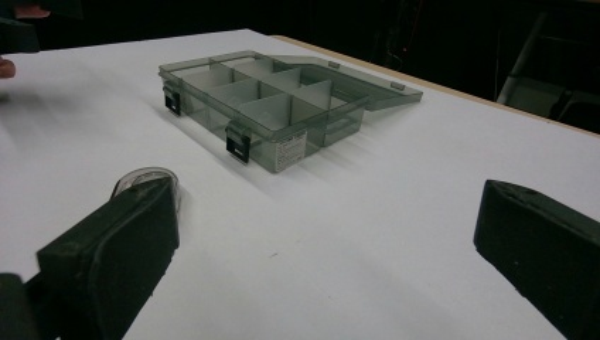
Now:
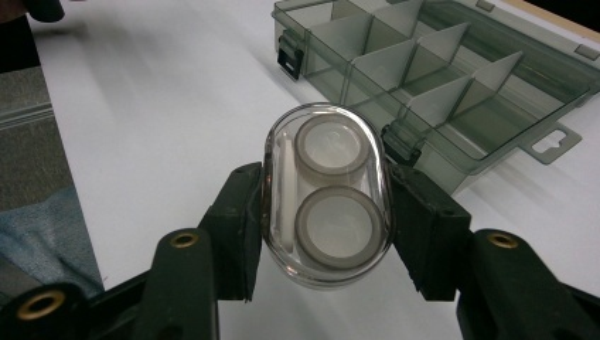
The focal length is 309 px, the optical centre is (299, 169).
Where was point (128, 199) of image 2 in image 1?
[24, 195]
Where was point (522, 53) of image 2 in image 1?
[331, 81]
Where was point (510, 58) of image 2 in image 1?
[321, 84]
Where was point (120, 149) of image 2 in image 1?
[23, 167]
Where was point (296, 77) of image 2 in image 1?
[178, 113]
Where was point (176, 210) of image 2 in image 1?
[64, 197]
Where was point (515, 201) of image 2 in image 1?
[329, 168]
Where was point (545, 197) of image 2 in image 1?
[351, 164]
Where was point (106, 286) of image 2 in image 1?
out of view
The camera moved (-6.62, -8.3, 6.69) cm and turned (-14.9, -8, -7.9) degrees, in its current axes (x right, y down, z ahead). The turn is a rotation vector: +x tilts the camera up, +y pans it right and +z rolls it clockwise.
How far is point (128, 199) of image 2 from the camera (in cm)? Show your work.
In image 1: (24, 195)
Lens distortion: small
Without the rotation = (24, 195) rotated by (14.9, 8, 7.9) degrees = (92, 83)
Disparity in y = 83 - 199 = -116 px
Pixels from centre = 83 - 169 = -86 px
Depth = (focal length · move down - pixels from centre · move ahead) / disparity = (309 · (-8.3) - (-86) · 6.69) / (-116) = (-2564.7 - (-575.34)) / (-116) = -1989.36 / (-116) = 17.1 cm
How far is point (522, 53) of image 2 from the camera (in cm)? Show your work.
In image 1: (331, 81)
Lens distortion: small
Without the rotation = (331, 81) rotated by (14.9, 8, 7.9) degrees = (402, -10)
Disparity in x = 402 - 522 = -120 px
Pixels from centre = 402 - 299 = 103 px
Depth = (focal length · move right - pixels from centre · move ahead) / disparity = (309 · (-6.62) - 103 · 6.69) / (-120) = (-2045.58 - 689.07) / (-120) = -2734.65 / (-120) = 22.8 cm
